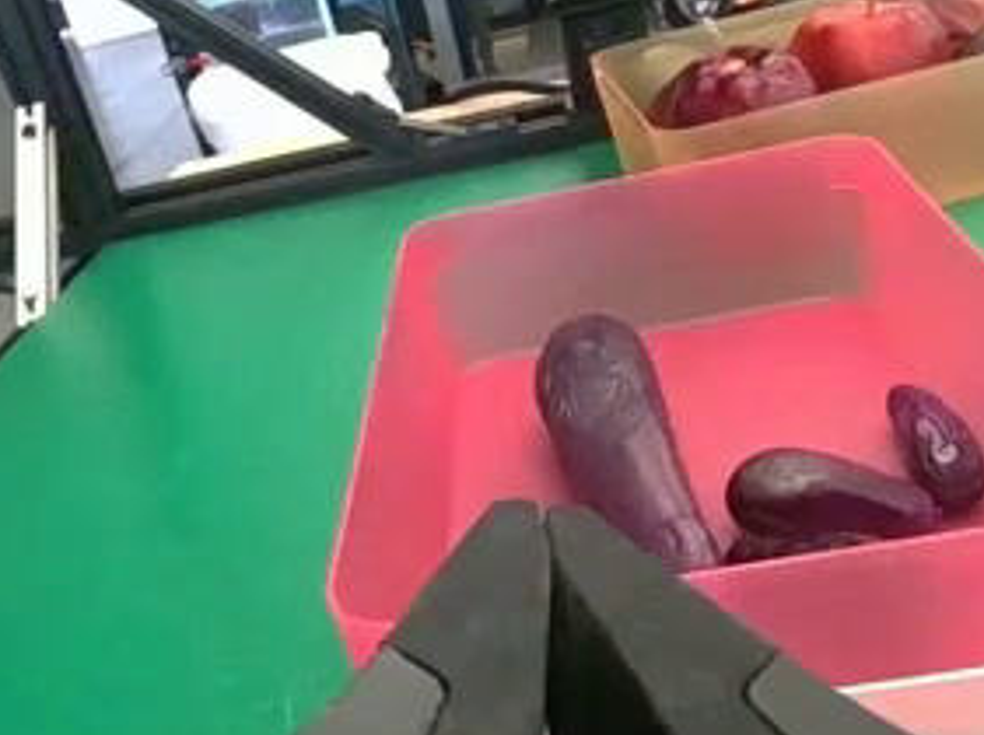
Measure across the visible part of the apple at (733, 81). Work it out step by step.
Real size ≈ 7.3 cm
Edges: (651, 103), (800, 64)
Apparent size = √((800 − 651)² + (103 − 64)²) = 154 px
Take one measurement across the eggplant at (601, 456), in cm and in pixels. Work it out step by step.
Real size ≈ 3.6 cm
Edges: (560, 471), (669, 433)
Apparent size = √((669 − 560)² + (471 − 433)²) = 115 px
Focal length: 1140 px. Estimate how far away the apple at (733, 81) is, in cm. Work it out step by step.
Distance = focal length × real size / apparent size = 1140 × 7.3 / 154 = 54.0 cm
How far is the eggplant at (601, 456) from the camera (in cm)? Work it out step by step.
Distance = focal length × real size / apparent size = 1140 × 3.6 / 115 = 35.7 cm
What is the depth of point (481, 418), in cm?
44.6
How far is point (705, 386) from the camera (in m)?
0.432
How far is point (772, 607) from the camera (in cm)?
23.5
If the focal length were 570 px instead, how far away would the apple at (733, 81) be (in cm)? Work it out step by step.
Distance = focal length × real size / apparent size = 570 × 7.3 / 154 = 27.0 cm
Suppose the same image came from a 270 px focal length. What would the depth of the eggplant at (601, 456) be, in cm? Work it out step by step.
Distance = focal length × real size / apparent size = 270 × 3.6 / 115 = 8.5 cm
